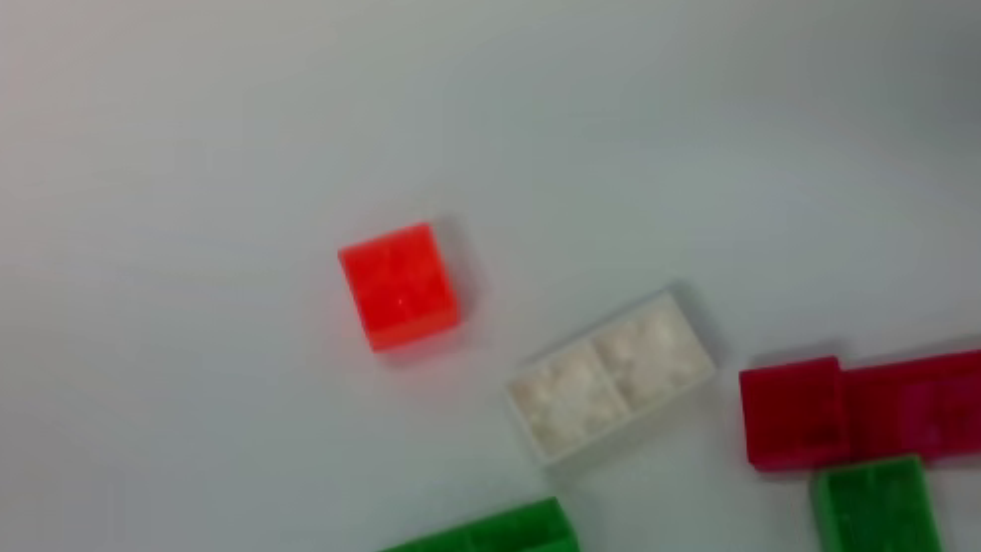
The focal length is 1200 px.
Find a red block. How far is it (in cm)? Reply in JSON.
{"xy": [398, 275], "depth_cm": 20.1}
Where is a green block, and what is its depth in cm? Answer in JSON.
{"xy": [878, 533], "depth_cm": 19.4}
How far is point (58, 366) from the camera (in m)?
0.21
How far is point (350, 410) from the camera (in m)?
0.21
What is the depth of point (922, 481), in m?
0.20
